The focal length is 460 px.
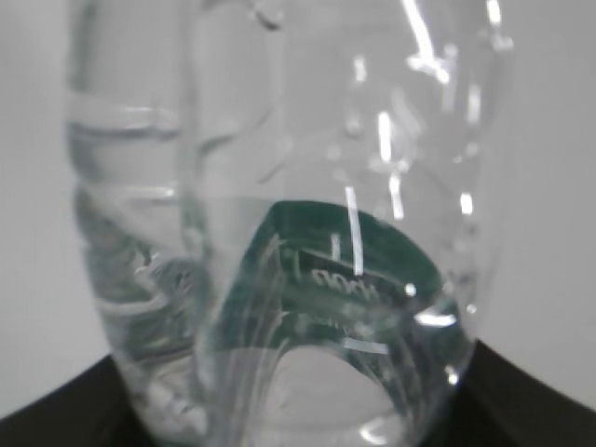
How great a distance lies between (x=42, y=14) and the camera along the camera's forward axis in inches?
10.75

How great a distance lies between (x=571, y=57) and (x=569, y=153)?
54 mm

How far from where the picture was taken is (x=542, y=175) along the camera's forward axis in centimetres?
26.0

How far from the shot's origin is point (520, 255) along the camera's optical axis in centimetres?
26.0

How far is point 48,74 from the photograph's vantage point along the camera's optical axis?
0.897 ft

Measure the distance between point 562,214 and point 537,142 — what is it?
0.142 feet

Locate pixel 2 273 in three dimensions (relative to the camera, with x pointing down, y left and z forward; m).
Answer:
(0.038, 0.170, 0.263)

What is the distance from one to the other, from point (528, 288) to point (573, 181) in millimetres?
64

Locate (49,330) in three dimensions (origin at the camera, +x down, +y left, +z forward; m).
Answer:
(0.074, 0.150, 0.275)

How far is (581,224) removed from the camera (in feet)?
0.813

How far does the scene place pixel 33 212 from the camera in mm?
271

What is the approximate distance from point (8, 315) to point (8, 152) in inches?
3.69

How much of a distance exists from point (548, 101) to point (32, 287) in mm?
318

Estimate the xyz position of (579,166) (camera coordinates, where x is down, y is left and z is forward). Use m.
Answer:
(-0.022, -0.153, 0.252)

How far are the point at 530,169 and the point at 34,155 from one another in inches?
11.36

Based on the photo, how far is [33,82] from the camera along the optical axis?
27.1 centimetres

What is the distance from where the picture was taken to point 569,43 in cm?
25.9

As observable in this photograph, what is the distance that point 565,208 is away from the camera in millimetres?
253
